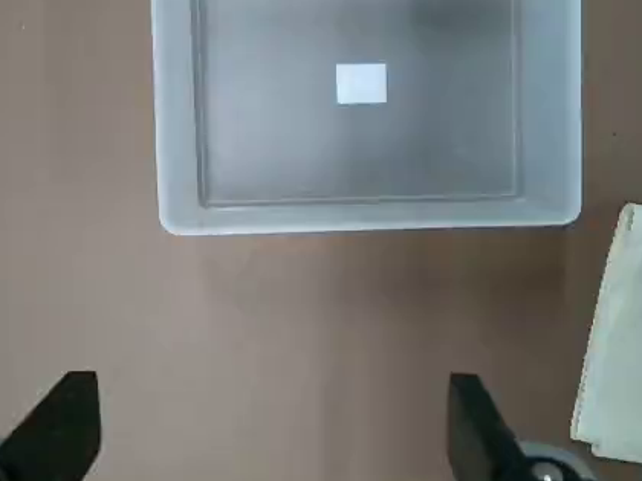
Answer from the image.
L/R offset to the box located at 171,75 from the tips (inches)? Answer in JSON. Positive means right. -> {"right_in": -4.2}
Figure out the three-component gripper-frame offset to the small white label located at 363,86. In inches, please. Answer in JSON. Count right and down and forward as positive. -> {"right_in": 2.0, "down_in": -3.8, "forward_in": 16.1}
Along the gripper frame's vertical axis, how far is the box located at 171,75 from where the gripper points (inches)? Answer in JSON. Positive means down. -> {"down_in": -4.0}
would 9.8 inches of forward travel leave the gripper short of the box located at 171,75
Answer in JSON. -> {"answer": true}
